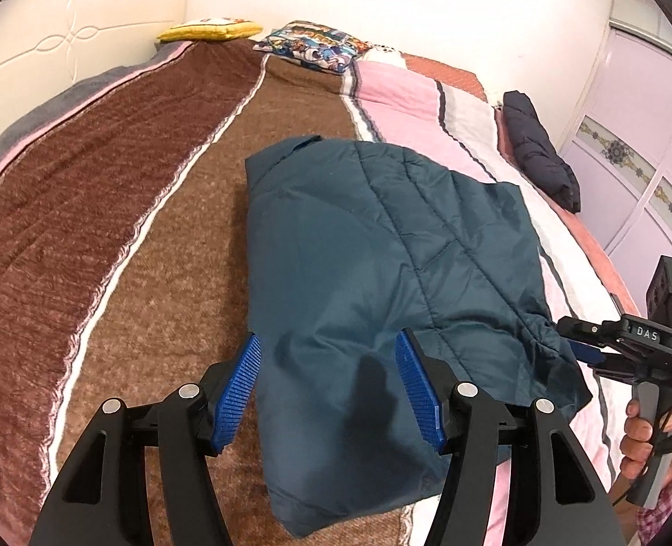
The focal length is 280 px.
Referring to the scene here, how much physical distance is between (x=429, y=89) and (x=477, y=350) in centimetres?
117.6

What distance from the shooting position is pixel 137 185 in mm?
292

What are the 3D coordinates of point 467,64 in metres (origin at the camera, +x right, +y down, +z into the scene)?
(0.738, -1.144, 1.115)

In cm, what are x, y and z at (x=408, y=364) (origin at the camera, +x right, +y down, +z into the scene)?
(2.7, 3.4, 10.0)

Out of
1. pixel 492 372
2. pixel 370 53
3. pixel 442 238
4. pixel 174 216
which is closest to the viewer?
pixel 492 372

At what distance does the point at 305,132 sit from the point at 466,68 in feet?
4.313

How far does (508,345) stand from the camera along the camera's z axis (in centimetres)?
14.9

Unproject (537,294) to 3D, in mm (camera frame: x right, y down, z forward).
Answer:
(150, 16, 171)

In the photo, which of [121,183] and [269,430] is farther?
[121,183]

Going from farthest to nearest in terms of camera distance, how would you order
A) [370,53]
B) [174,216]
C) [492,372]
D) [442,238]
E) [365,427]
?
[370,53]
[174,216]
[442,238]
[492,372]
[365,427]

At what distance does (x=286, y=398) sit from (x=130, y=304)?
0.177m

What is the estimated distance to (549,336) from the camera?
0.533 feet

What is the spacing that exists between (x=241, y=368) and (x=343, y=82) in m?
1.036

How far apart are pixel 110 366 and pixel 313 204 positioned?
0.204 m

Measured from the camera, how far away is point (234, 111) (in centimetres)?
52.4

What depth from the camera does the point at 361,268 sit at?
0.503 feet

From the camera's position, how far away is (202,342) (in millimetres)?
204

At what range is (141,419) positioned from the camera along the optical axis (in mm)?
61

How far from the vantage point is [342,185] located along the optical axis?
189 mm

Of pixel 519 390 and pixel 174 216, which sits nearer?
pixel 519 390

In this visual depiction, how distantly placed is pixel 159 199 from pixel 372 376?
12.39 inches

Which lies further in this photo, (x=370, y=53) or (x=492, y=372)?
(x=370, y=53)

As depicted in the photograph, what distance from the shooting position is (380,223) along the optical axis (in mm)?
170
